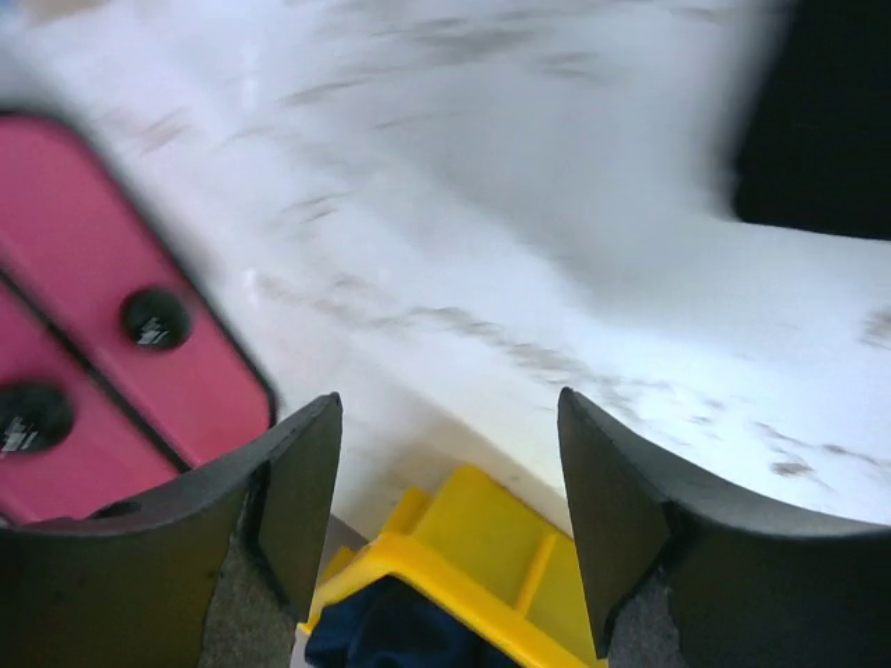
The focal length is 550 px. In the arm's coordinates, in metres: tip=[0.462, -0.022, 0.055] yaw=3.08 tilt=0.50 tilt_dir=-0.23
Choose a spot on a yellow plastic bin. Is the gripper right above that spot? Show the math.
Yellow plastic bin: pixel (468, 546)
Spot straight below the gripper: (513, 305)
Gap right in the picture: about 0.004 m
Gap up in the picture: about -0.108 m
Picture right, in the arm's axes = (cos(yaw), sin(yaw)) = (cos(3.08), sin(3.08)) = (-0.998, 0.062)
Picture up, in the arm's axes = (-sin(yaw), cos(yaw)) = (-0.062, -0.998)
Move = gap right * picture right + gap up * picture up = 0.004 * (-0.998, 0.062) + (-0.108) * (-0.062, -0.998) = (0.003, 0.108) m
Goal = tip + move = (0.462, -0.022) + (0.003, 0.108) = (0.465, 0.086) m
Distance to move = sqrt(0.003^2 + 0.108^2) = 0.108 m
Lined up (within 0.02 m)? 0.108 >= 0.02, so no
